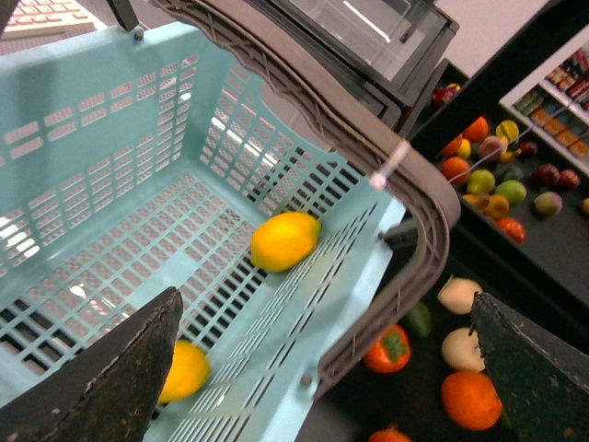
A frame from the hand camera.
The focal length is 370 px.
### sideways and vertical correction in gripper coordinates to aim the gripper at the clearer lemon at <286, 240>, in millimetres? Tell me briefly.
It's 17 mm to the left and 162 mm down.

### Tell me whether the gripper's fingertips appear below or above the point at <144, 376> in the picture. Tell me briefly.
In the picture, the gripper's fingertips are above the point at <144, 376>.

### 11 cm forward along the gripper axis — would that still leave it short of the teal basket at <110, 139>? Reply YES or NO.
YES

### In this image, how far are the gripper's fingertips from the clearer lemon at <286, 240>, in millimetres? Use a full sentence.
The gap from the gripper tips to the clearer lemon at <286, 240> is around 331 mm.

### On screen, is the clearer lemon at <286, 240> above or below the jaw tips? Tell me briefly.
In the shot, the clearer lemon at <286, 240> is above the jaw tips.

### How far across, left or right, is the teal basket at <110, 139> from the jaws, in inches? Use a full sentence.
The side-to-side move that centers the gripper on the teal basket at <110, 139> is 7.0 in to the left.

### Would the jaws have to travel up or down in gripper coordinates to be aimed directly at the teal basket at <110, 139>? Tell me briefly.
It's down in the gripper's frame.

